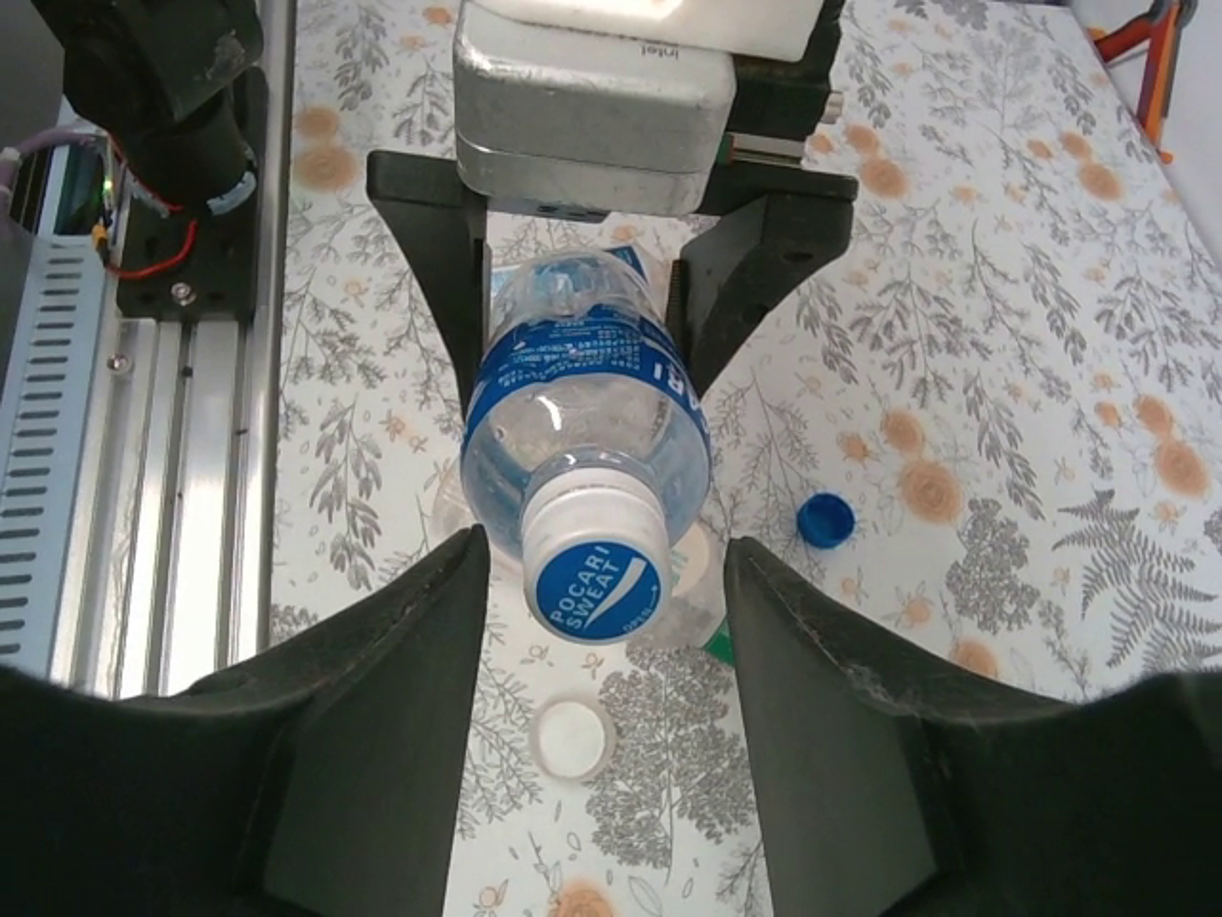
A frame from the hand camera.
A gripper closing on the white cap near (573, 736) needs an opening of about 41 millimeters.
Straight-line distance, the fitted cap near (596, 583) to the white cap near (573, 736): 251 millimeters.
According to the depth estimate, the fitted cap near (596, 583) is 143 millimeters from the camera.
